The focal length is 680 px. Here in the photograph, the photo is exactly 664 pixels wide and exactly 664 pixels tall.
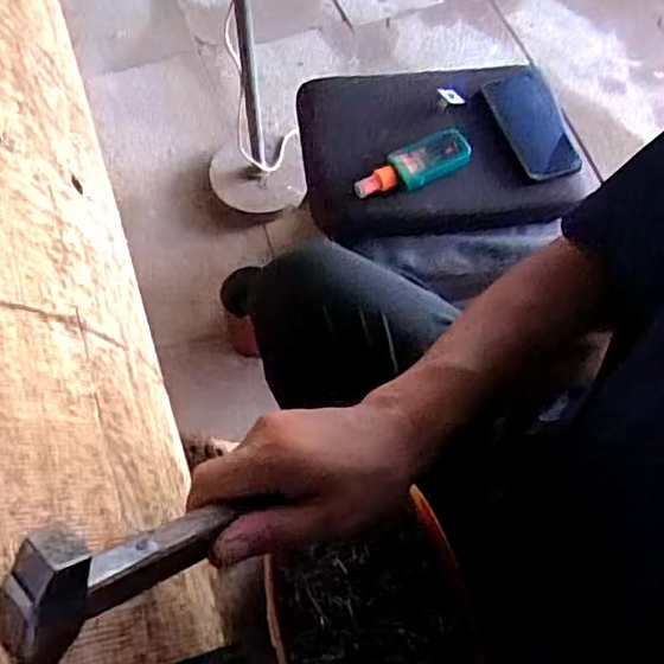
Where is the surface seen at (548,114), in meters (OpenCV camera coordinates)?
(0.280, -0.281, 0.875)

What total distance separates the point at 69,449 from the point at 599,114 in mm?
1201

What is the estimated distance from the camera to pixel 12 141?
49.3 cm

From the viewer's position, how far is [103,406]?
43.9cm

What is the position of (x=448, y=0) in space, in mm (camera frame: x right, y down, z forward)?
(234, -663, 1354)

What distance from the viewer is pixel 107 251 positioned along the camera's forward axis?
556mm

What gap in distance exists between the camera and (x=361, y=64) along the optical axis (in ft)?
4.294

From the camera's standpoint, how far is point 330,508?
0.360 m

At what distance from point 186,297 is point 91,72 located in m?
0.471

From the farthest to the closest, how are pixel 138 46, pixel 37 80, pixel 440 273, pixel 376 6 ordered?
pixel 376 6, pixel 138 46, pixel 440 273, pixel 37 80

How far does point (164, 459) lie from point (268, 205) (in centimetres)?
71.1

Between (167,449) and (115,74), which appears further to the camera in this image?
(115,74)

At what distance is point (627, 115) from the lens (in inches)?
49.89

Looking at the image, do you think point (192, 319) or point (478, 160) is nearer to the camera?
point (478, 160)

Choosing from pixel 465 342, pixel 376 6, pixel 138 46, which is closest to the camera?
pixel 465 342

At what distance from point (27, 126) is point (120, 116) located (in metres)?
0.707

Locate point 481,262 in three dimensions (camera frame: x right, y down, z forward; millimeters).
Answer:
(188, -87, 847)

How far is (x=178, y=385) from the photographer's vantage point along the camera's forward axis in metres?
1.009

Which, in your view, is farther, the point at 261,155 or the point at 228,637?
the point at 261,155

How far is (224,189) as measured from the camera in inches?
44.67

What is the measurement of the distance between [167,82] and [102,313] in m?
0.874

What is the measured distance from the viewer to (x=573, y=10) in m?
1.369

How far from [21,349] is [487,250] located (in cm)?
59.5
